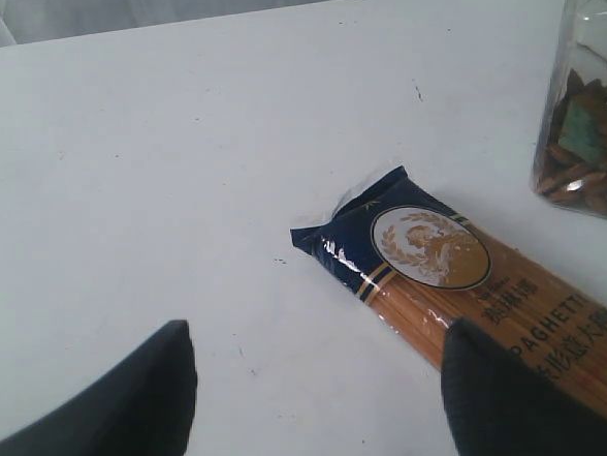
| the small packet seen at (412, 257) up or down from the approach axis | Down. |
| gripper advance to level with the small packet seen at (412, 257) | 15cm. |
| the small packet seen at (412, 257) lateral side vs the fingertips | Right. |
